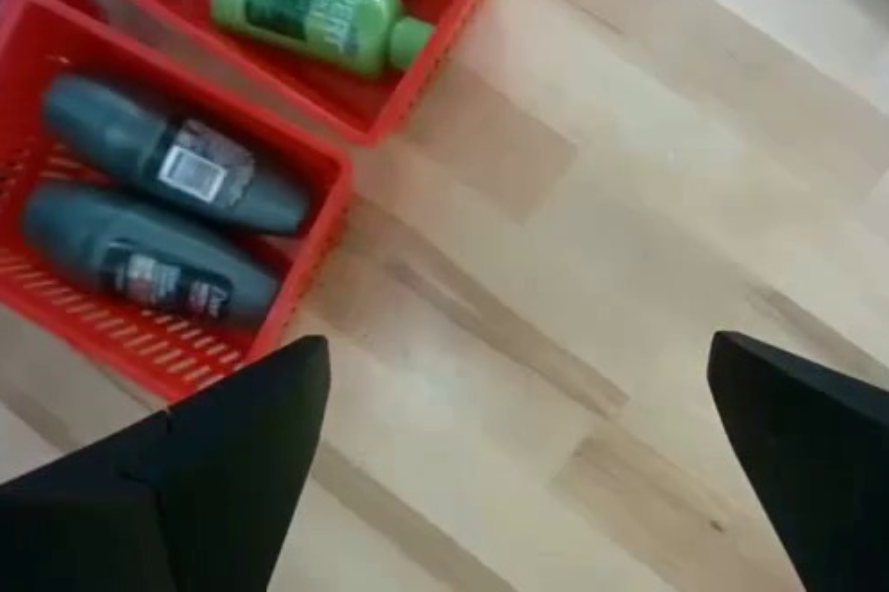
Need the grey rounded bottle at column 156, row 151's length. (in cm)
around 11.2 cm

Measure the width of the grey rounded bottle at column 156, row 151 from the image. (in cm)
around 3.5 cm

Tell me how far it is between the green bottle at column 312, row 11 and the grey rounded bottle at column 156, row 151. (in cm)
around 8.6 cm

